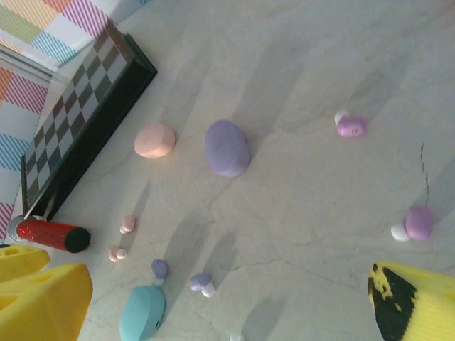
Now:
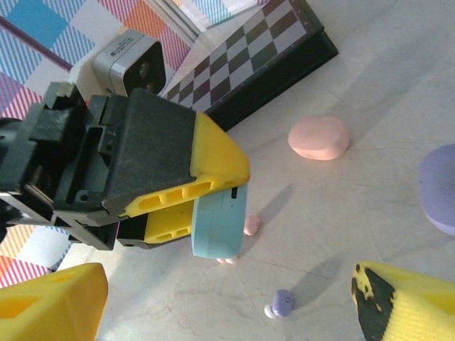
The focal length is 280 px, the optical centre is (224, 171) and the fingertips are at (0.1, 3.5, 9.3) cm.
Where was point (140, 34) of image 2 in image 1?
out of view
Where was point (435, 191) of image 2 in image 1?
[212, 152]
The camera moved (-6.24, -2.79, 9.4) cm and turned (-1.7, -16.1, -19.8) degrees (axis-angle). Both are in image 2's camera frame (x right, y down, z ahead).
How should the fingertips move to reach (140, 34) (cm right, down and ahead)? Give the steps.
In image 1: out of view, so can't triangulate
Depth by eye ≈ 17.6 cm
Right of the camera = (x − centre x) × depth / focal length = (140 − 224) × 17.6 / 280 = -5.3 cm
Down from the camera = (y − centre y) × depth / focal length = (34 − 171) × 17.6 / 280 = -8.6 cm
From the fingertips = (right, down, depth) − fingertips = (-5.3, -8.6, 17.6) − (0.1, 3.5, 9.3) = (-5.4, -12.1, 8.3) cm
If I closed now, would that point be between the fingertips? no
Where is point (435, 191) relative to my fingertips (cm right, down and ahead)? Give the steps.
In image 1: (212, 152)
Lens distortion: small
With the camera's turn undone = (212, 152) rotated by (1.7, 16.1, 19.8) degrees = (299, 154)
Shift in x = 299 − 435 = -136 px
Pixels from centre = 299 − 224 = 75 px
Depth = (focal length × move right − pixels from centre × move ahead) / shift = (280 × (-6.24) − 75 × 9.4) / (-136) = (-1747.2 − 705) / (-136) = -2452.2 / (-136) = 18.0 cm
Right of the camera ≈ 13.7 cm
Down from the camera ≈ 1.3 cm
From the fingertips = (right, down, depth) − fingertips = (13.7, 1.3, 18.0) − (0.1, 3.5, 9.3) = (13.6, -2.2, 8.7) cm
If I closed now, would that point be between the fingertips? no
